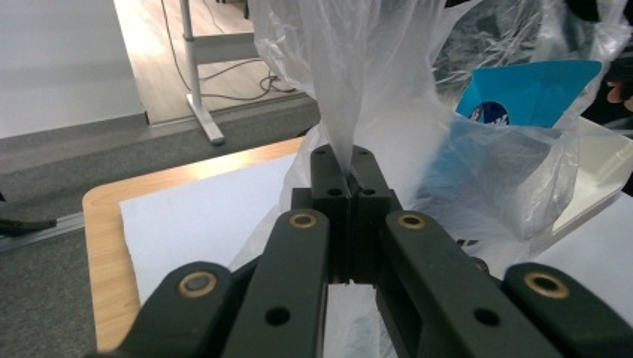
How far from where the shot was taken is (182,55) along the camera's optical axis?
2304 mm

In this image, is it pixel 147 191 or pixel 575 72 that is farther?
pixel 147 191

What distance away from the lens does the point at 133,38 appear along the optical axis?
2.470 meters

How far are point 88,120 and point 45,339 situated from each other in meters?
0.999

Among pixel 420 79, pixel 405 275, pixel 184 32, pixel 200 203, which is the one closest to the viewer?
pixel 405 275

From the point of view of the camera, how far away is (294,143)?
572mm

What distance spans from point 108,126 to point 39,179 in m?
0.380

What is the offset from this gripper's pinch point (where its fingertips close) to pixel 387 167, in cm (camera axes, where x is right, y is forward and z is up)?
(2.7, 3.9, 0.1)

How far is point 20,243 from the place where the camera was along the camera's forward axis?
105.6cm

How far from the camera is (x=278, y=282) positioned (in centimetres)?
5.8

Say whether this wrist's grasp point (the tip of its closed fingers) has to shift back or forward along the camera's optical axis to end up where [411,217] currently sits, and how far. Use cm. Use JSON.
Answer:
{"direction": "back", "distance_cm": 2.8}

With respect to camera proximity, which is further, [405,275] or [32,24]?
[32,24]

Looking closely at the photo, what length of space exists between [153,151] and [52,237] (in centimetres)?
54.0

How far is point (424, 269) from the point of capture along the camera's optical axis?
0.061 metres

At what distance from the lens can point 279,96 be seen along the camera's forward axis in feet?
6.807

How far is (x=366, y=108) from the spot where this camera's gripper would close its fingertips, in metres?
0.044

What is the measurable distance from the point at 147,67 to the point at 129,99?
2.373 feet

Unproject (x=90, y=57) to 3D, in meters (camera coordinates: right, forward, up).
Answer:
(-0.946, 1.343, 0.510)

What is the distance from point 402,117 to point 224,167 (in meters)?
0.402

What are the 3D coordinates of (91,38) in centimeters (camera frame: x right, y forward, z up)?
(-91.3, 130.6, 57.5)

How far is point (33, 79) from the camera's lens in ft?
4.208

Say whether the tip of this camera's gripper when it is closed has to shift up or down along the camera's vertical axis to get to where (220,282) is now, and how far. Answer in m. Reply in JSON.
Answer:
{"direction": "down", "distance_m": 0.024}

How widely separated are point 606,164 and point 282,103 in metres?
1.677

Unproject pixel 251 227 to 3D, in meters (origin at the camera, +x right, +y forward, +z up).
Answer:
(-0.080, 0.400, -0.060)

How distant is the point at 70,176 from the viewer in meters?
1.313

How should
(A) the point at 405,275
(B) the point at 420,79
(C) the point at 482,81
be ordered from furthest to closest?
(C) the point at 482,81 > (B) the point at 420,79 > (A) the point at 405,275

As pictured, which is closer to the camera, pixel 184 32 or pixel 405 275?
pixel 405 275
